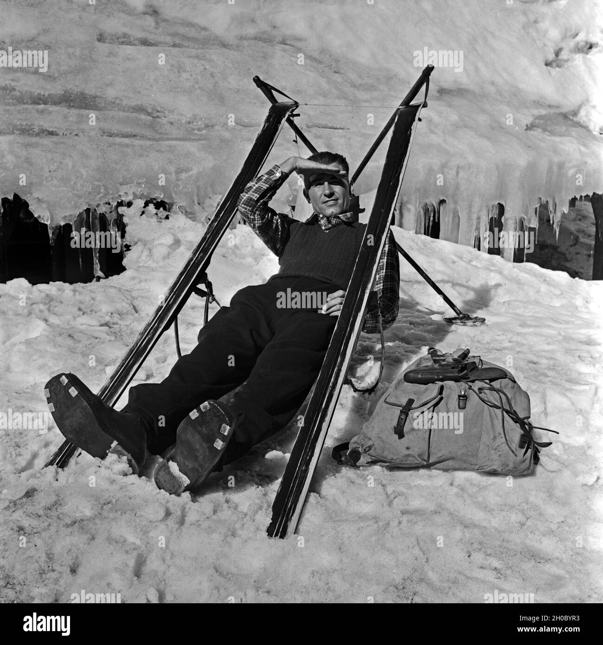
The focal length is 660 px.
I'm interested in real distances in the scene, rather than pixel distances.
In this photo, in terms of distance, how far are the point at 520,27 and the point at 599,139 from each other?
158cm

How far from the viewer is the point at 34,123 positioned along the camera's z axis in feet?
16.2

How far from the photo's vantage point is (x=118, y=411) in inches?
85.6

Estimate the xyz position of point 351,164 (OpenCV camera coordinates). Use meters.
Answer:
(0.42, -1.32, 5.55)

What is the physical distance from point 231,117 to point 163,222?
3.90ft

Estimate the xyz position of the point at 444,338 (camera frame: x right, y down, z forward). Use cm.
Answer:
(83, 9, 387)

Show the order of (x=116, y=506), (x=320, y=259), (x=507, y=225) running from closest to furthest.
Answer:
(x=116, y=506) → (x=320, y=259) → (x=507, y=225)

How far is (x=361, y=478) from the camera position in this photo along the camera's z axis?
7.66ft

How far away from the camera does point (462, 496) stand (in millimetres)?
2223

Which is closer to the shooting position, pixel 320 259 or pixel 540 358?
pixel 320 259

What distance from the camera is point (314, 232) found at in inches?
119

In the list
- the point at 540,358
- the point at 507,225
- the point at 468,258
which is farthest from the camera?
the point at 507,225

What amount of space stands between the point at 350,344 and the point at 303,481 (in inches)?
21.1

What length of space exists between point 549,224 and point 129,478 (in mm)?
8312

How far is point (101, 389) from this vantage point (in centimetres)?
266

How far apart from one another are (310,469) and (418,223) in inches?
175

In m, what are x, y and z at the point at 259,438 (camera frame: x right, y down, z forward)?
(-0.14, 0.39, 2.22)

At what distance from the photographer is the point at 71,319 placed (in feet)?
12.3

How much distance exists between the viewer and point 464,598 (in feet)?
5.63

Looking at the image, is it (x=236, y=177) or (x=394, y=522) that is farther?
(x=236, y=177)

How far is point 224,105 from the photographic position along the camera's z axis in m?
5.69

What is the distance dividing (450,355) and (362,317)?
46 centimetres

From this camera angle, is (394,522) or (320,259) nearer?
(394,522)
